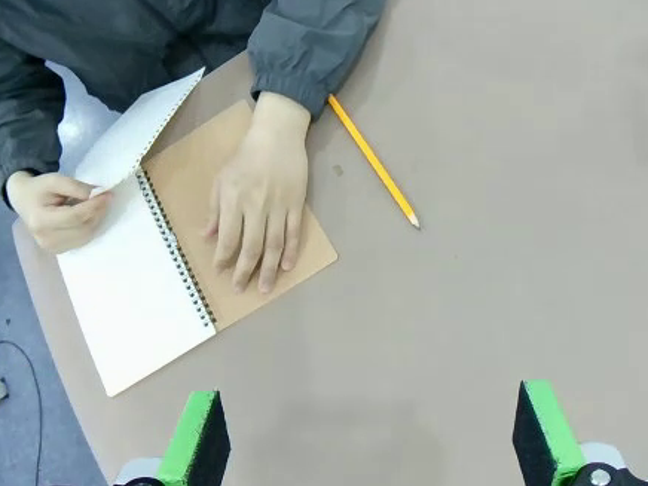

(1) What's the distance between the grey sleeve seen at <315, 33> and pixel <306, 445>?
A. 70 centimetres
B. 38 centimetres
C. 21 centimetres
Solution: B
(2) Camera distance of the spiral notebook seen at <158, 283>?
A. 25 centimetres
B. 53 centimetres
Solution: B
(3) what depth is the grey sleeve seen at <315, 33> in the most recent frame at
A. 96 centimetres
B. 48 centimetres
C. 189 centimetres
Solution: B
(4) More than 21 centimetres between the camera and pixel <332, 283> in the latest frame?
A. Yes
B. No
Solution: A
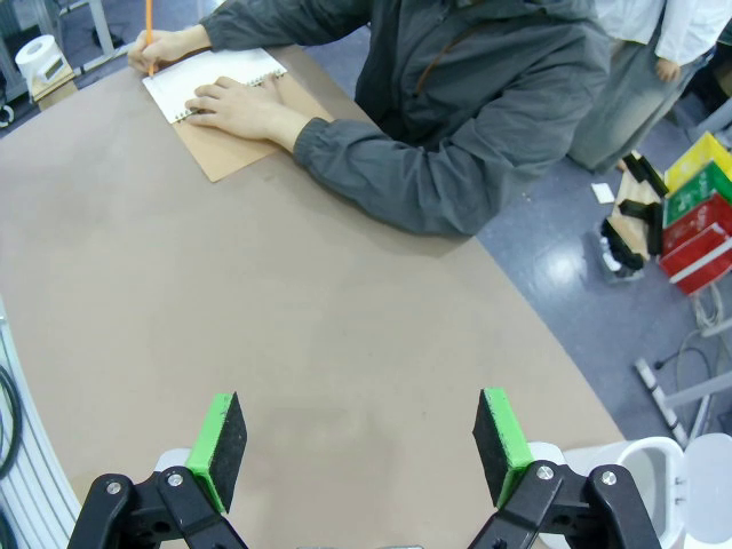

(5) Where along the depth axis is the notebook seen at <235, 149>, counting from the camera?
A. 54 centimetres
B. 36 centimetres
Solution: A
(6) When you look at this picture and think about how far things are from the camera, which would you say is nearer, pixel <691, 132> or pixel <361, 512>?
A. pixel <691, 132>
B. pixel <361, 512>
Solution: B
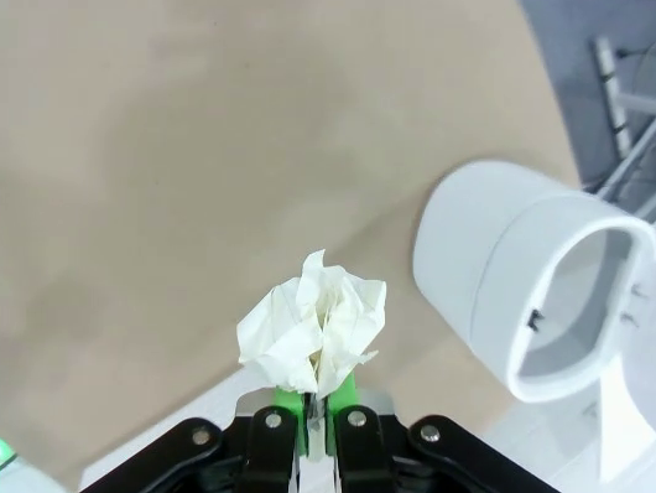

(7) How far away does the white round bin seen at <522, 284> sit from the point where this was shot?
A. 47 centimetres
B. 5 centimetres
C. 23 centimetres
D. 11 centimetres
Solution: C
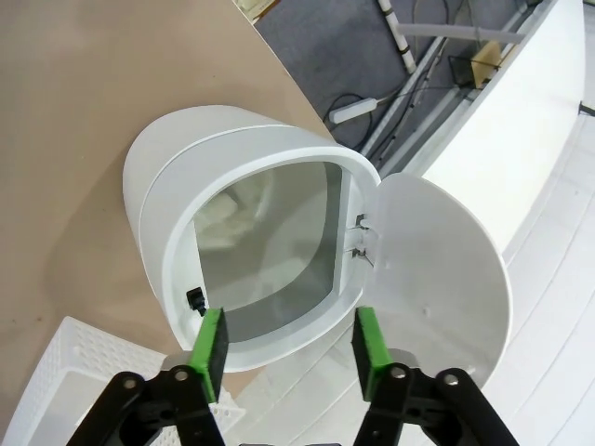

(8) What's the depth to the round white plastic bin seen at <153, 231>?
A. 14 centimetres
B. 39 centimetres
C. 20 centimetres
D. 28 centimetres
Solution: A
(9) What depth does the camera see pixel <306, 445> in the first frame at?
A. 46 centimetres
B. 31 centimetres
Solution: A
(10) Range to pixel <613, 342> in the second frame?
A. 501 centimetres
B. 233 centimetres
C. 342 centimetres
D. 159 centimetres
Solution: D
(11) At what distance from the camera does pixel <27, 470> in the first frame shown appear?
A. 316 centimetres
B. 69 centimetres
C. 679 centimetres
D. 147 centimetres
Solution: D
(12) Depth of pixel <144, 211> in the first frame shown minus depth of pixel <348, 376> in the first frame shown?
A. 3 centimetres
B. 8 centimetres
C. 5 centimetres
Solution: B
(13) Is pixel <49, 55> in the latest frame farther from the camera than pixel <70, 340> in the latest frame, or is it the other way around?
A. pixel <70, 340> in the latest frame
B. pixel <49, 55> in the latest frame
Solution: A
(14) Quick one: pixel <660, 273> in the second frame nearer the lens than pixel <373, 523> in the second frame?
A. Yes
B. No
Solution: B
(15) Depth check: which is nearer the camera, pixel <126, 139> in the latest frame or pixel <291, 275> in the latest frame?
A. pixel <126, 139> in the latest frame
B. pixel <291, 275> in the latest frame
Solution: A
